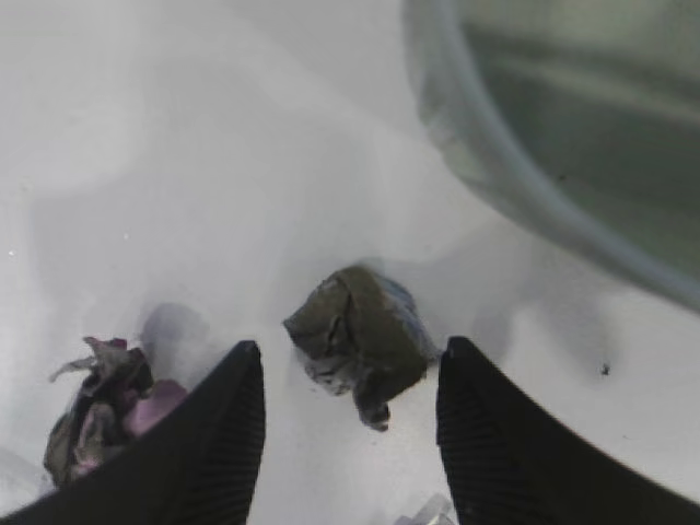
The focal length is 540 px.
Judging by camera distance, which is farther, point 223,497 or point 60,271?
point 60,271

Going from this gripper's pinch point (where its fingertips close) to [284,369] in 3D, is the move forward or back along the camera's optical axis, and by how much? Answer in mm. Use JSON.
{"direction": "forward", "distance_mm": 21}

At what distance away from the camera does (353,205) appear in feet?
0.454

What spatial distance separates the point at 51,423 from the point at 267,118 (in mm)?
99

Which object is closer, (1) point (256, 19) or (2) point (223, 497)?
(2) point (223, 497)

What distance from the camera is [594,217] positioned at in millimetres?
136

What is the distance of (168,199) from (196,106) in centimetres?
2.5

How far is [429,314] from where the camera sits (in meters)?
0.141

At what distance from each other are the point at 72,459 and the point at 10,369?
0.042 meters

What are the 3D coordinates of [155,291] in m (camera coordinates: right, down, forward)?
(-0.051, 0.013, 0.140)

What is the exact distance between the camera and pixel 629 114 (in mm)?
132

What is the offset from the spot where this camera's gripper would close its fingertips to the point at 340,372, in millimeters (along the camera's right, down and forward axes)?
(-1, 5, 4)

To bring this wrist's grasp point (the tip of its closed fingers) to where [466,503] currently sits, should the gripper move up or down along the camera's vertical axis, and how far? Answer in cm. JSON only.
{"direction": "down", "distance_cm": 2.2}

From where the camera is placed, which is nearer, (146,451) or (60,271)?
(146,451)

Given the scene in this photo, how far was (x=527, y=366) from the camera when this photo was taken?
0.465ft

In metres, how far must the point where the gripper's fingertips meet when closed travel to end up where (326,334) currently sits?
0.007

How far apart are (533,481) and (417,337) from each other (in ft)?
0.201

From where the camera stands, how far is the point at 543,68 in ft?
0.432

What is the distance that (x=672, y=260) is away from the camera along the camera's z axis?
13.7 cm

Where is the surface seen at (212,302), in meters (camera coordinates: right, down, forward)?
(-0.036, 0.016, 0.141)

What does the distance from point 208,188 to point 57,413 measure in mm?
72

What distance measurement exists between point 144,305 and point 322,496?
6.9 centimetres

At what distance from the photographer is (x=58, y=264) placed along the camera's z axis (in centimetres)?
14.0

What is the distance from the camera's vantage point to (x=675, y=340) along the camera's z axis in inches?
5.55

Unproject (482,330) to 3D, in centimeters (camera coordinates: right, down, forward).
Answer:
(3.4, 2.3, 14.1)
